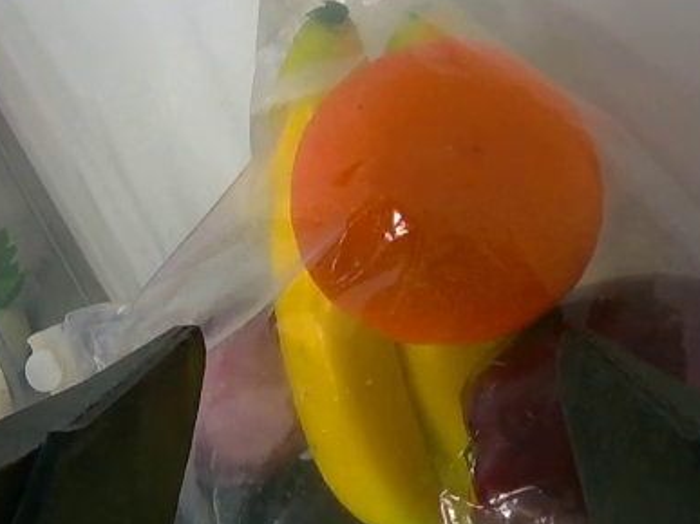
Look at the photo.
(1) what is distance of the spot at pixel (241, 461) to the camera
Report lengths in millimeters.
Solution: 257 mm
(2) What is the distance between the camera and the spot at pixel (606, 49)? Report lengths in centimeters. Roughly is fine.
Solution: 21 cm
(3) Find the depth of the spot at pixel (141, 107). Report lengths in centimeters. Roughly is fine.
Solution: 40 cm
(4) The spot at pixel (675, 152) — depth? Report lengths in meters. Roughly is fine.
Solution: 0.20 m
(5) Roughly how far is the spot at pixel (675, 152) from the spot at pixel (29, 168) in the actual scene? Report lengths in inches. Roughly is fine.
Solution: 18 in
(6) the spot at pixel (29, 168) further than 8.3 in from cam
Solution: Yes
